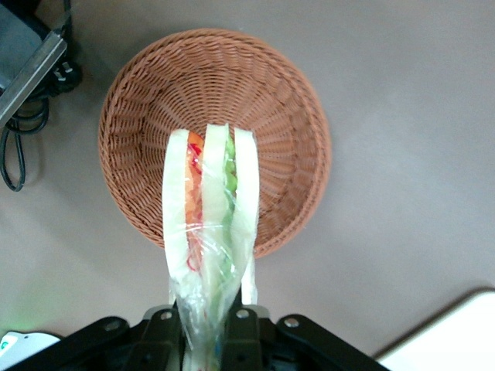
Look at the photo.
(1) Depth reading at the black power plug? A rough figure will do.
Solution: about 39 centimeters
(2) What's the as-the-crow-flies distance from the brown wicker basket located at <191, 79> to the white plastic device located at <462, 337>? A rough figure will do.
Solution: about 55 centimeters
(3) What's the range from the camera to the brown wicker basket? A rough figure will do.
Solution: about 39 centimeters
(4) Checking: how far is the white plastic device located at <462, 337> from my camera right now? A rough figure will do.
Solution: about 46 centimeters
